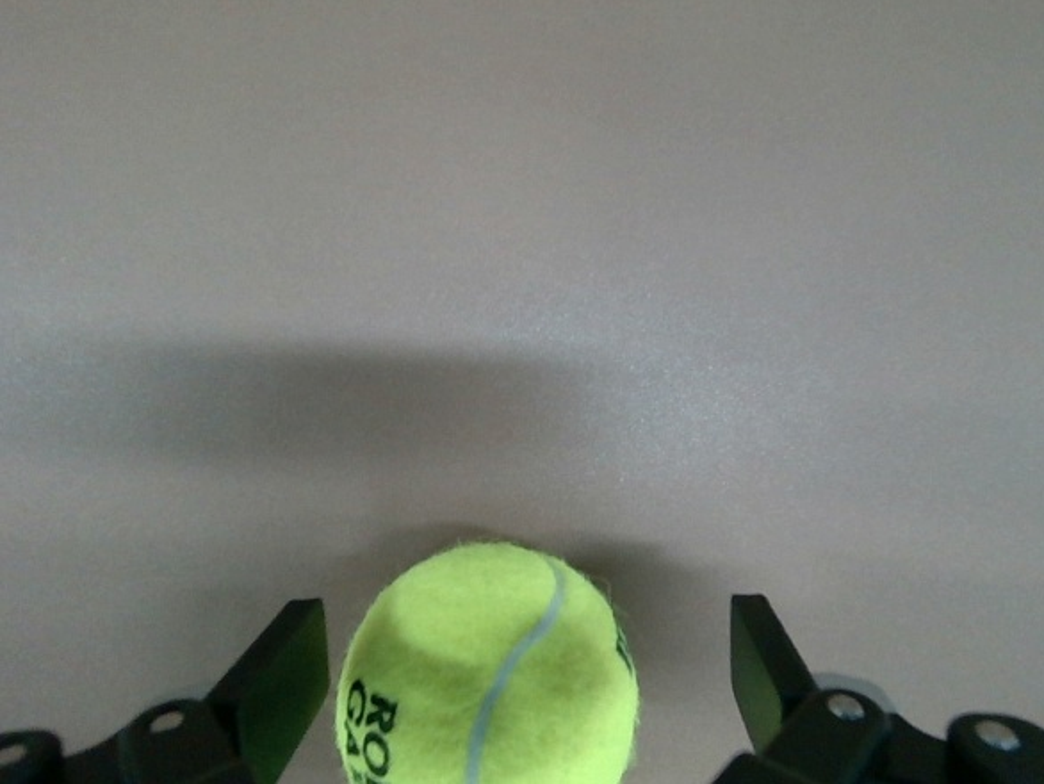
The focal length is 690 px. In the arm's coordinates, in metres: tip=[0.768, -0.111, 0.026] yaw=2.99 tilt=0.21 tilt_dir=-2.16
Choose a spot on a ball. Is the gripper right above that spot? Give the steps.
Ball: at (489, 672)
Where the gripper would land: (529, 609)
Gap right in the image ≈ -0.010 m
Gap up in the image ≈ -0.010 m
Image right, in the arm's axes = (cos(yaw), sin(yaw)) = (cos(2.99), sin(2.99)) = (-0.989, 0.151)
Image up, in the arm's axes = (-sin(yaw), cos(yaw)) = (-0.151, -0.989)
Move = gap right × image right + gap up × image up = -0.010 × (-0.989, 0.151) + (-0.010) × (-0.151, -0.989) = (0.011, 0.008) m
Target = tip + move = (0.768, -0.111) + (0.011, 0.008) = (0.779, -0.103) m
Distance to move = √(0.011² + 0.008²) = 0.014 m
Lined up (within 0.02 m)? 0.014 < 0.02, so yes
